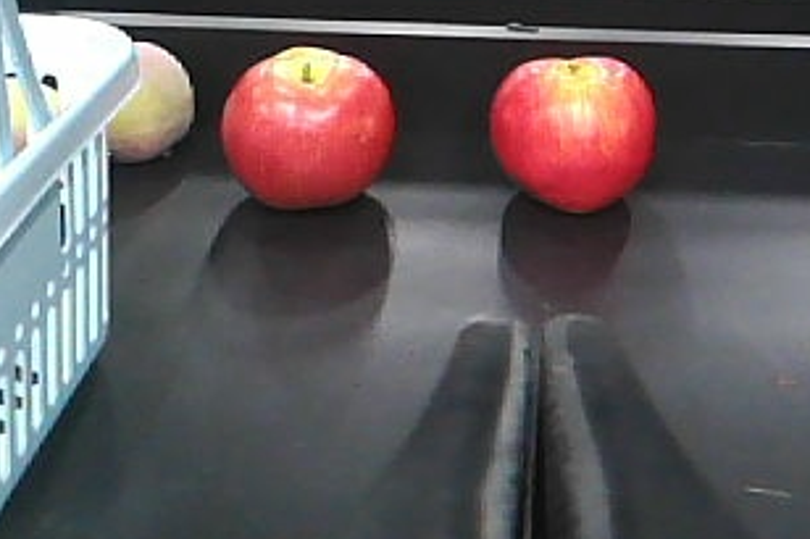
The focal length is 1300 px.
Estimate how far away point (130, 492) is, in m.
0.53
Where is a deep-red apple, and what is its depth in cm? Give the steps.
Position in the image: (309, 117)
Edges: (222, 128), (395, 128)
Span in the image = 395 - 222 = 173 px
Physical span: about 9.8 cm
Depth = focal length * physical span / span in the image = 1300 * 9.8 / 173 = 73.6 cm
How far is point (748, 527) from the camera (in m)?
0.52
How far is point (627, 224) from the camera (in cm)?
76.0
